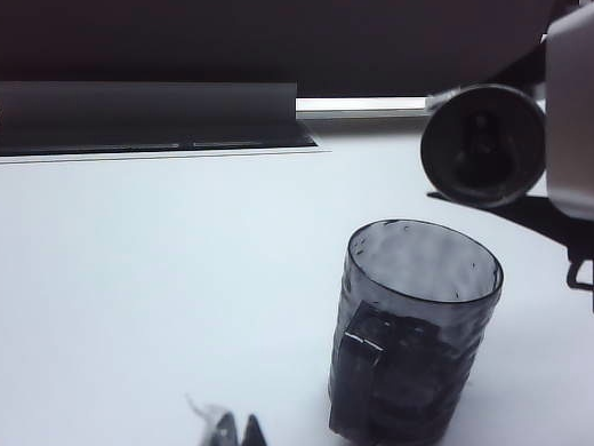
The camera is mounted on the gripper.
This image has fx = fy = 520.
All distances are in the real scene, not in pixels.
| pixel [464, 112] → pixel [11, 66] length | 56 centimetres. |
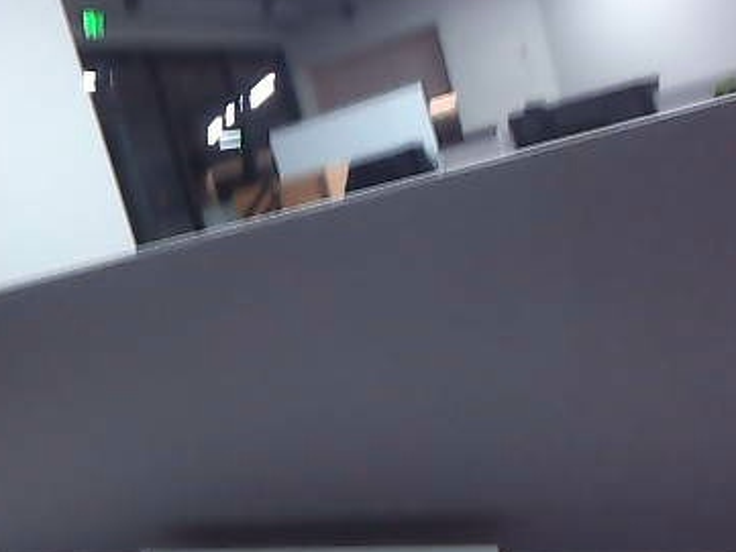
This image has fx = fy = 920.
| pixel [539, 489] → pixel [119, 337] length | 40 centimetres. |
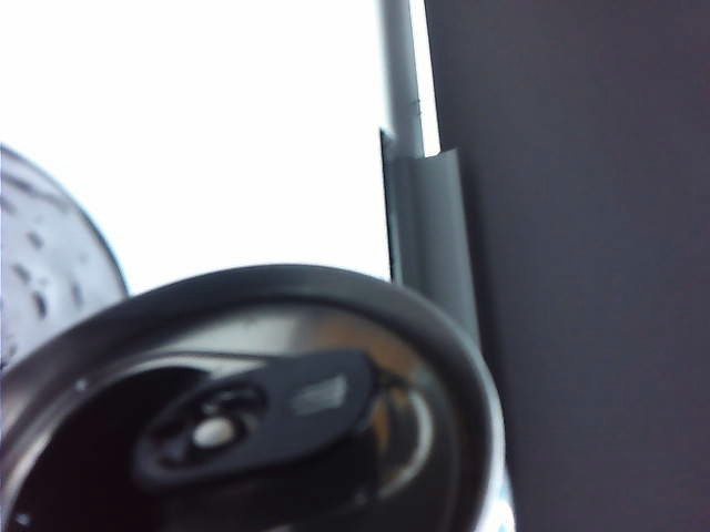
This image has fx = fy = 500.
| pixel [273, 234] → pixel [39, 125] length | 15 centimetres. |
